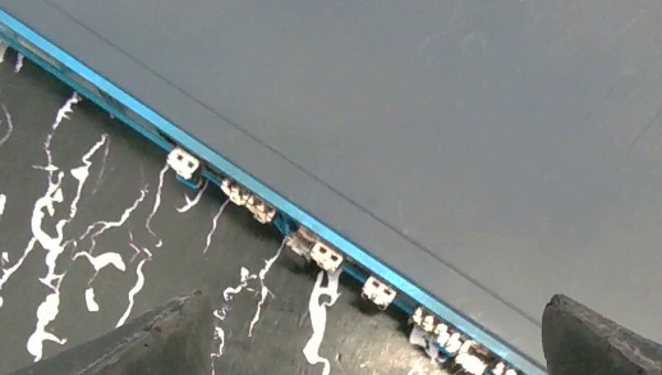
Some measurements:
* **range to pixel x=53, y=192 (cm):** 29.5
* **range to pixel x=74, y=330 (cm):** 26.9
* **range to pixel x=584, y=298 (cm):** 23.4
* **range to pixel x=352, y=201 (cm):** 25.0
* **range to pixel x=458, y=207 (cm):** 25.0
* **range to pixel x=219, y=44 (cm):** 27.9
